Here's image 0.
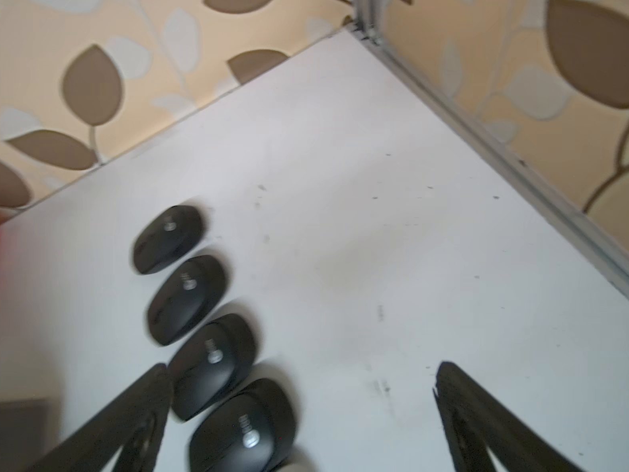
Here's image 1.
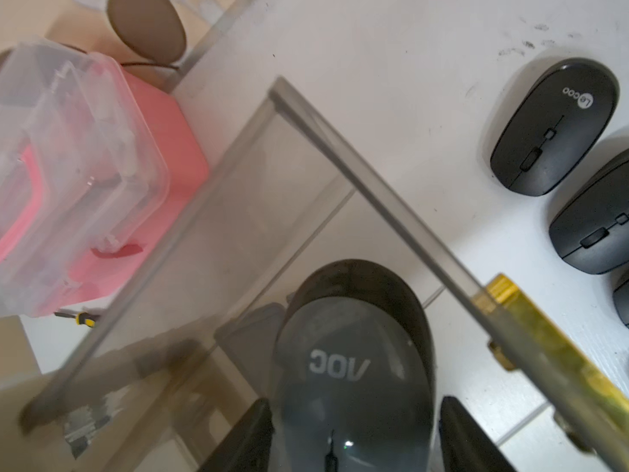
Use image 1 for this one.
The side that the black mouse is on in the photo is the right.
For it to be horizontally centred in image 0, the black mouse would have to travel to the right.
